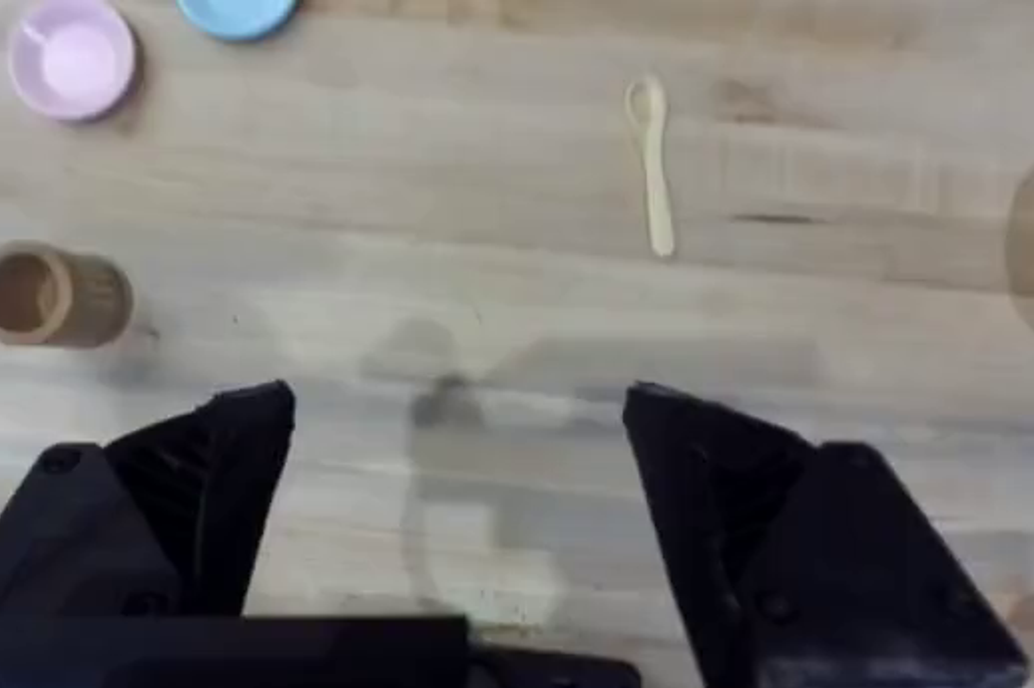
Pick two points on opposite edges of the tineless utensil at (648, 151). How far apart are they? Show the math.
True span ≈ 11.0 cm
Opposite edges: (644, 76), (655, 253)
Span in the image = √((655 - 644)² + (253 - 76)²) = 177 px
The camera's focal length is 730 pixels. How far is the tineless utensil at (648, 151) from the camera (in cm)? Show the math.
Distance from the camera = focal length · true span / span in the image = 730 · 11.0 / 177 = 45.4 cm
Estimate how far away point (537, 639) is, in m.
0.443
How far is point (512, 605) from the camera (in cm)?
44.4
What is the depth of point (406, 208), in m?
0.450
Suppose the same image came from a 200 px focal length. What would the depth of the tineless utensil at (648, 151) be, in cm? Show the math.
Distance from the camera = focal length · true span / span in the image = 200 · 11.0 / 177 = 12.4 cm
